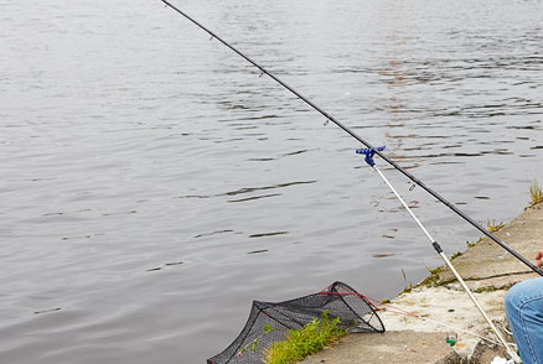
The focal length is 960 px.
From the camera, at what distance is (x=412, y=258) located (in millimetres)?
8797

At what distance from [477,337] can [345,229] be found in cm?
478

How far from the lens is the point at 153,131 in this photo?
51.3 feet

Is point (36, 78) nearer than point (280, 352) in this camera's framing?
No

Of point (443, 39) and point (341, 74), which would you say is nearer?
point (341, 74)

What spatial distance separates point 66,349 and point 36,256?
2.27 meters

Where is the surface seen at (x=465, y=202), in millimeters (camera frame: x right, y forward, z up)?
(2199, 10809, -233)

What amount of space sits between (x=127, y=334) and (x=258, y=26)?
3323cm

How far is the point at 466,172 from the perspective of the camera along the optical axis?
40.4ft

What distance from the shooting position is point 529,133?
15.1 m

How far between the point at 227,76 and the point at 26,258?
14.9 metres

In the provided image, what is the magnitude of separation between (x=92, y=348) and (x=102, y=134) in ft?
28.4

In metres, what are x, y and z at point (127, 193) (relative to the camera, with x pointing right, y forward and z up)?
(-1.71, 11.52, -0.14)

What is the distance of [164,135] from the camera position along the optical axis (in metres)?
15.3

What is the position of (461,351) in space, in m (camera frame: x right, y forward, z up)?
(0.97, 4.91, -0.87)

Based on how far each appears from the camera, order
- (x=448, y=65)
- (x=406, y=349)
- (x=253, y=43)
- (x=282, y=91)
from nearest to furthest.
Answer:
(x=406, y=349)
(x=282, y=91)
(x=448, y=65)
(x=253, y=43)

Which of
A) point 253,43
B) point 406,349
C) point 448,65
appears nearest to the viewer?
point 406,349

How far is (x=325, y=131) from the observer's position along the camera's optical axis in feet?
51.7

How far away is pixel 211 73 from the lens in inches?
952

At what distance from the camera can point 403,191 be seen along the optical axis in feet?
38.0

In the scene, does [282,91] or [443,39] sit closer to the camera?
[282,91]

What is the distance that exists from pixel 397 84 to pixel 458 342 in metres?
16.7

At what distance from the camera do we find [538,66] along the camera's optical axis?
2499 centimetres
